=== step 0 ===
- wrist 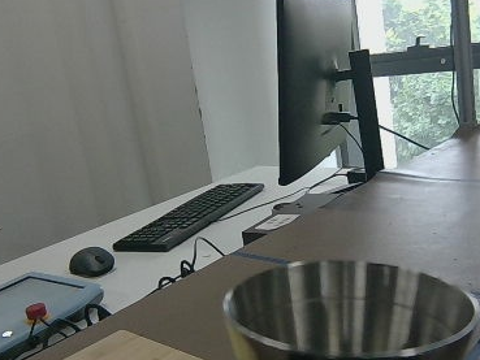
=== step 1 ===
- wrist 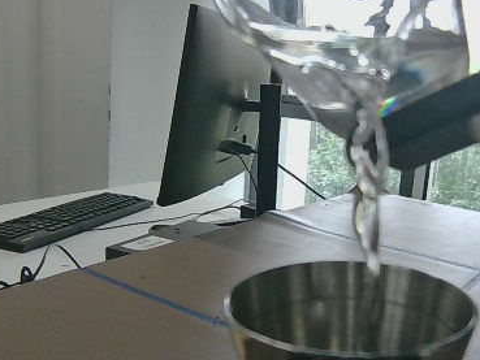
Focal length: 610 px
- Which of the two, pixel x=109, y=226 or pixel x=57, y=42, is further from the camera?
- Pixel x=57, y=42.
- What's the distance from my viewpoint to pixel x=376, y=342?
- 14.4 centimetres.
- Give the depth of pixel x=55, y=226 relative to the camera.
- 124.4 centimetres.
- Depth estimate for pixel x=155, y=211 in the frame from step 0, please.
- 153.8 centimetres.
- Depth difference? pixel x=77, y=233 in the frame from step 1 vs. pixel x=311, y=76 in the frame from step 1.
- 113.1 centimetres.
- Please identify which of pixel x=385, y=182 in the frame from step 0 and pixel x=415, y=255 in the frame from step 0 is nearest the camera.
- Pixel x=415, y=255 in the frame from step 0.
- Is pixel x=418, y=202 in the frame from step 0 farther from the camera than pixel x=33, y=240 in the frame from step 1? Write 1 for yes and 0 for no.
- 0
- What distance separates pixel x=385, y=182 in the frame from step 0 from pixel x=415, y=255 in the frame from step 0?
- 36.0 centimetres.
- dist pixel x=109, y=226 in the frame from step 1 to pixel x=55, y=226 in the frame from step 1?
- 12.3 centimetres.
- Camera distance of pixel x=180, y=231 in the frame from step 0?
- 127.8 centimetres.
